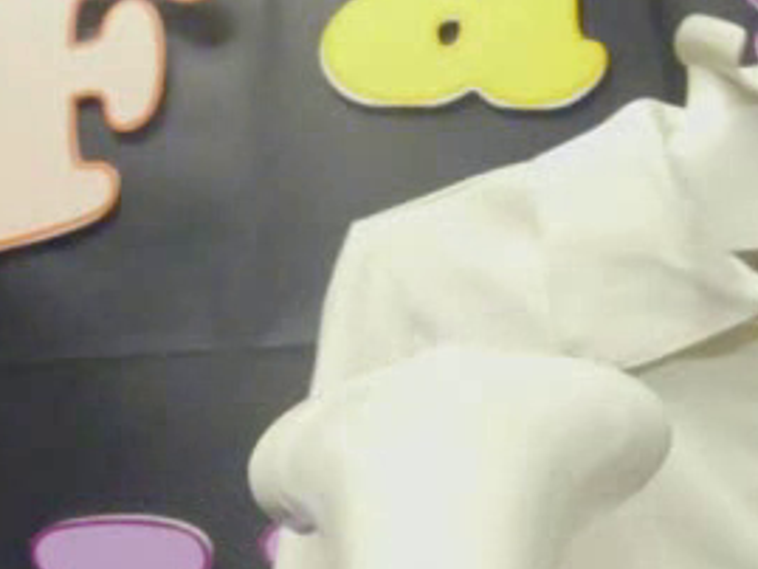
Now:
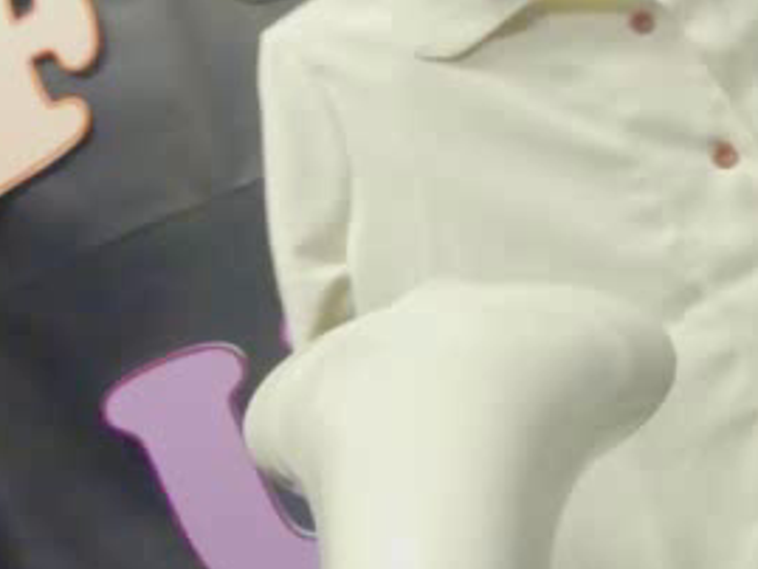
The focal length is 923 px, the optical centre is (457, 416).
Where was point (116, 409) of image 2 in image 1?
[48, 552]
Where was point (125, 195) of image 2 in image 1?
[133, 307]
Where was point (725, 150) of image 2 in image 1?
out of view
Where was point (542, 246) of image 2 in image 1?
out of view
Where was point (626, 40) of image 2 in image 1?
out of view
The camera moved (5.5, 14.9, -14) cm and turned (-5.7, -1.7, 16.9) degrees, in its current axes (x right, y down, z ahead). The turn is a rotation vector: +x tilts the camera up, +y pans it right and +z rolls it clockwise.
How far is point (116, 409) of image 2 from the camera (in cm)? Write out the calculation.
In image 1: (48, 552)
Lens distortion: too large to triangulate
Depth ≈ 80.3 cm
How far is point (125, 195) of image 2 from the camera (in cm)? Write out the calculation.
In image 1: (133, 307)
Lens distortion: too large to triangulate
Depth ≈ 79.5 cm
